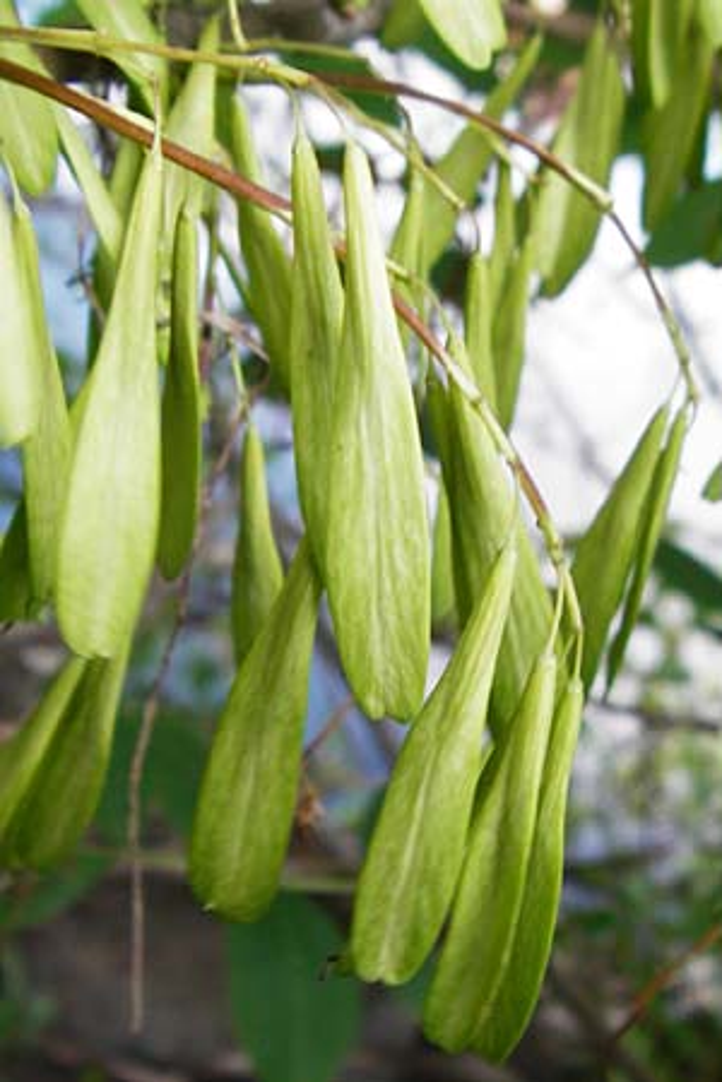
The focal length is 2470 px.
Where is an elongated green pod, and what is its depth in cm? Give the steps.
Location: (374, 486)
Endpoints: (359, 150), (388, 712)
Apparent span = √((388 - 359)² + (712 - 150)²) = 563 px
Actual span ≈ 3.4 cm
Distance = focal length · actual span / apparent span = 2470 · 3.4 / 563 = 14.9 cm
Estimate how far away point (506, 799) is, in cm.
15.5
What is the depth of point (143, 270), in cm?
14.9
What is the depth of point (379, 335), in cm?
14.9
